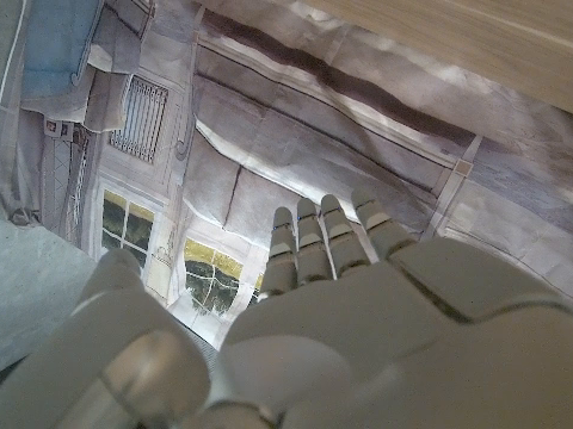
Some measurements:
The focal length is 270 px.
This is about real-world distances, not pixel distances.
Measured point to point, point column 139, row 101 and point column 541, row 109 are 84.4 cm apart.
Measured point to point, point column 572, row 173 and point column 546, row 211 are 6.5 cm apart.
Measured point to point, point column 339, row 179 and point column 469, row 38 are 26.2 cm apart.
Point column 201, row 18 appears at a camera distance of 55.9 cm.
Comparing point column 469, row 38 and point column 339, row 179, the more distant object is point column 339, row 179.
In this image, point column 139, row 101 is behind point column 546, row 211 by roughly 23.3 cm.
